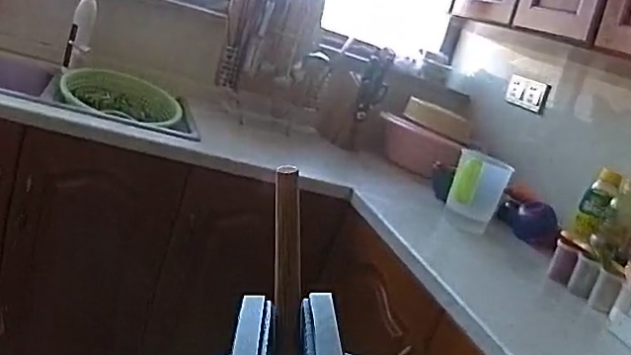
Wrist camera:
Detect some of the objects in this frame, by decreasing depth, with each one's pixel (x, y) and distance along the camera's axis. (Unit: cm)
green plastic basket: [115, 94], 140.5 cm
clear plastic container: [480, 181], 126.4 cm
clear plastic container: [563, 263], 111.1 cm
clear plastic container: [587, 272], 105.6 cm
clear plastic container: [608, 283], 100.5 cm

